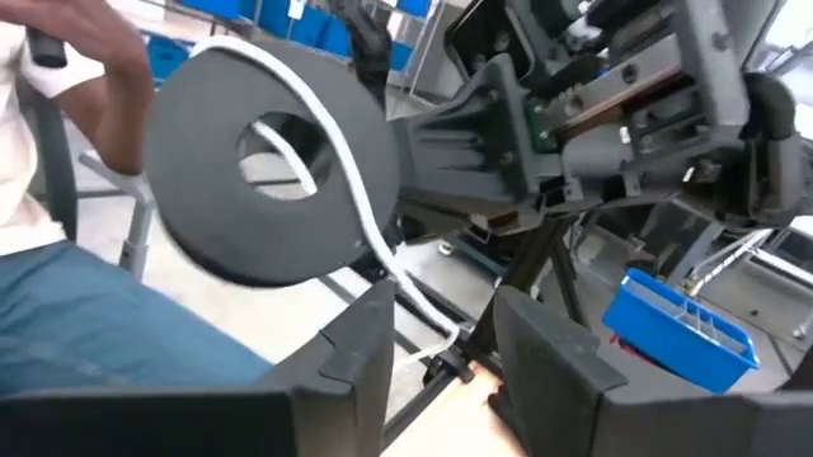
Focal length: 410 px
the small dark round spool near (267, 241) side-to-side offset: Left by 4.7 centimeters.
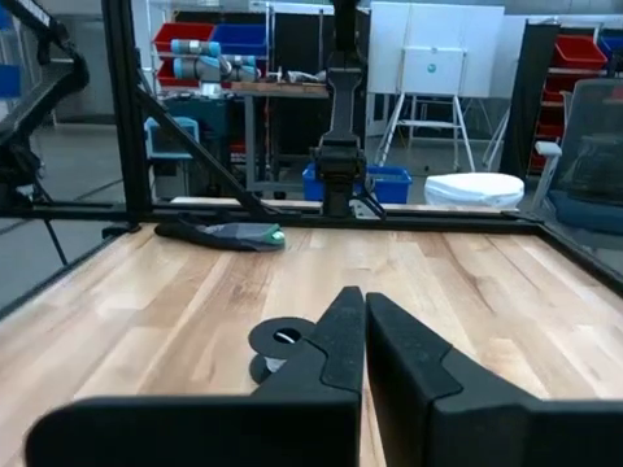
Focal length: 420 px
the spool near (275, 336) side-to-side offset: Left by 5.5 centimeters.
